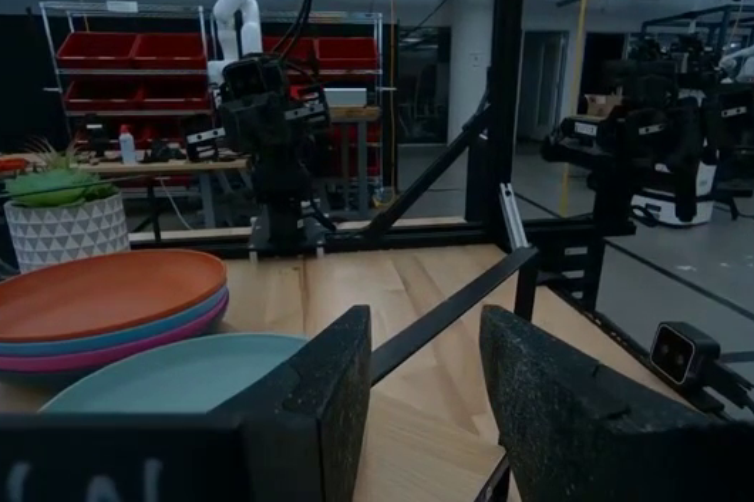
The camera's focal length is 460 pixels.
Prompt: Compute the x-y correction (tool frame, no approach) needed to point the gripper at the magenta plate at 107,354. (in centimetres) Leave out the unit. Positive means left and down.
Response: (21, 13)

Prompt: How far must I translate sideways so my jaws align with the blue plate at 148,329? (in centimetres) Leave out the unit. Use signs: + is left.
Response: 19

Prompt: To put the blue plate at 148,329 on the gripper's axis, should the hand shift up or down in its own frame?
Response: down

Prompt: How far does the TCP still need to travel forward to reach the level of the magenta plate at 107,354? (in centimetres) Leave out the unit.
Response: 18

